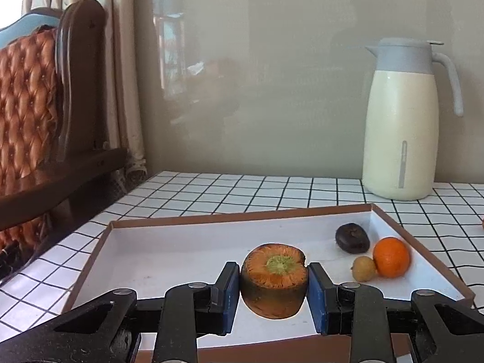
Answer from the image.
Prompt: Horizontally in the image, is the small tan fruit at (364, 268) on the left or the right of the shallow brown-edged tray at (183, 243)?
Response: right

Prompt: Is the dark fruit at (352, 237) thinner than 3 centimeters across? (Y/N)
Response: N

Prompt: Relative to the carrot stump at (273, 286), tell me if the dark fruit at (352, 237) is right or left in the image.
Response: right

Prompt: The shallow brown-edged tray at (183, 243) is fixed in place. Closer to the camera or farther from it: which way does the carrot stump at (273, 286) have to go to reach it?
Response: farther

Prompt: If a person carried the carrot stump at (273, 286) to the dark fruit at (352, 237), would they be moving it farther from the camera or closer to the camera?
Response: farther

